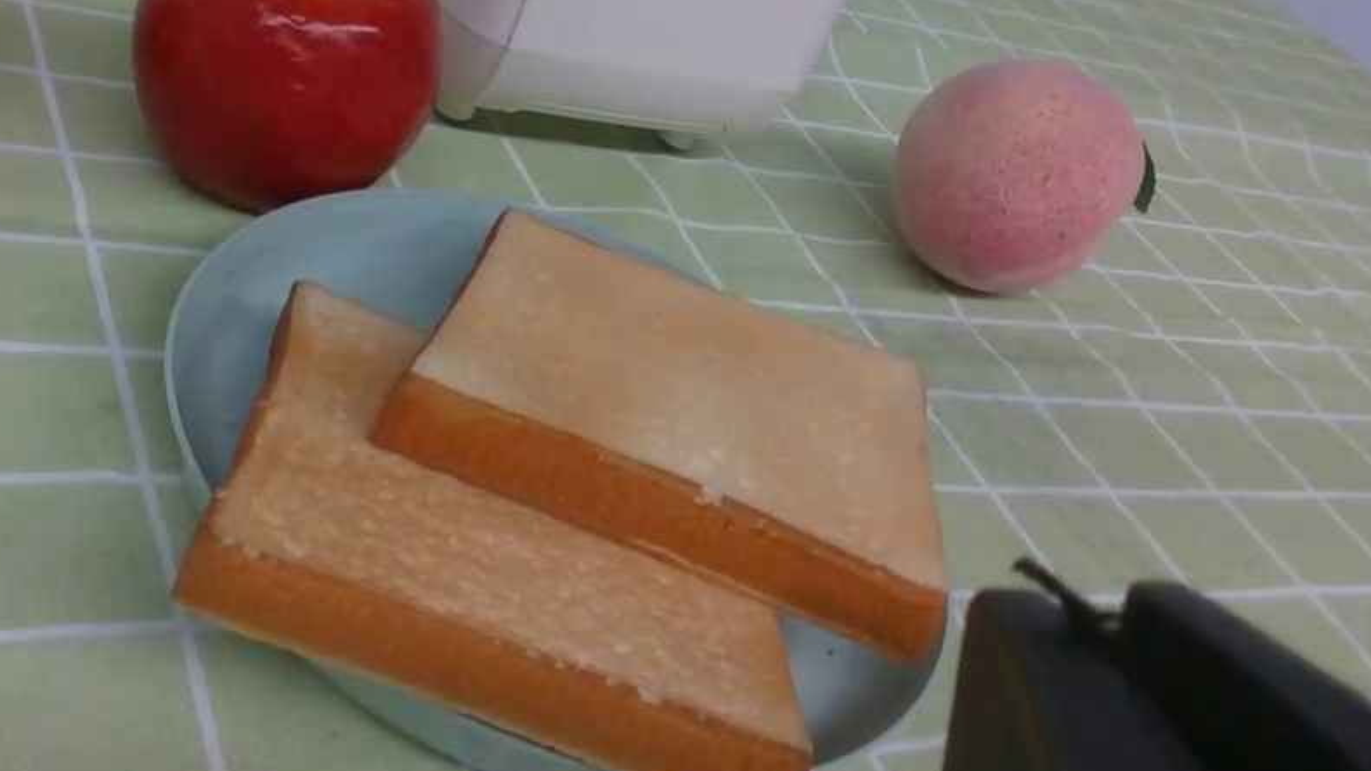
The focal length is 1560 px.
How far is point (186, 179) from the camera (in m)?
0.406
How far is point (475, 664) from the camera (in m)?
0.248
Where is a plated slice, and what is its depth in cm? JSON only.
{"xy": [375, 567], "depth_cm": 25.2}
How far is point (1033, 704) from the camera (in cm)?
9.8
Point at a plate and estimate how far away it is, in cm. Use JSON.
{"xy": [382, 243], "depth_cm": 39.5}
